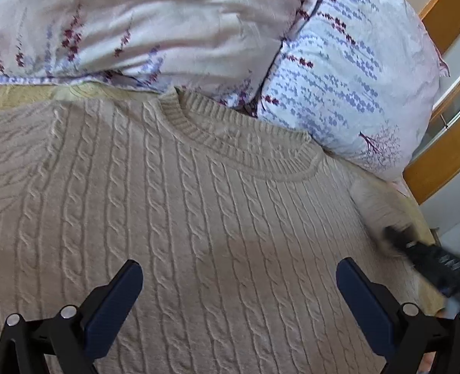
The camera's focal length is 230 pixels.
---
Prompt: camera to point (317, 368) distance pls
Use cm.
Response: 13.1 centimetres

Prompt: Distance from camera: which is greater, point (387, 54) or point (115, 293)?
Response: point (387, 54)

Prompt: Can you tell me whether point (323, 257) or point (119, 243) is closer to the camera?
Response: point (119, 243)

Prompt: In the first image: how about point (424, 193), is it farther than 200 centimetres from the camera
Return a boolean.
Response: false

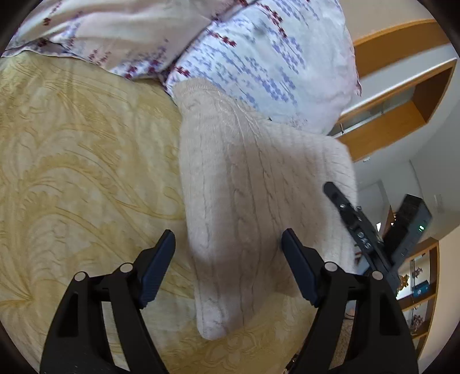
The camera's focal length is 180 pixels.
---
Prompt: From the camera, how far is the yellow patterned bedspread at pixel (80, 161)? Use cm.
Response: 9.5 centimetres

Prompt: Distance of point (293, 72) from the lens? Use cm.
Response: 21.4 centimetres

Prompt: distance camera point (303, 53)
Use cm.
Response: 19.8 centimetres

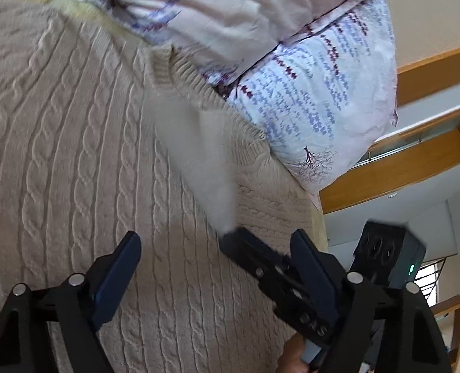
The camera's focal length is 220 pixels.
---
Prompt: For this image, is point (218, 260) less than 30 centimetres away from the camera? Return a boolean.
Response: true

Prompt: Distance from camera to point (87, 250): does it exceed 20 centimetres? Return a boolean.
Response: false

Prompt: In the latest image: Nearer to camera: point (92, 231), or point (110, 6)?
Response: point (92, 231)

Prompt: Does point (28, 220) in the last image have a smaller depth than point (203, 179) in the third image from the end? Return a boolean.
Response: true

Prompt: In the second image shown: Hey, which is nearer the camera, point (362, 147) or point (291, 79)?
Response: point (291, 79)

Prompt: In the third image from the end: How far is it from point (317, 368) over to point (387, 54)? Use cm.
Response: 41.4 centimetres

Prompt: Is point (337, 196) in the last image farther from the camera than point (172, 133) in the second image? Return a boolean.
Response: true

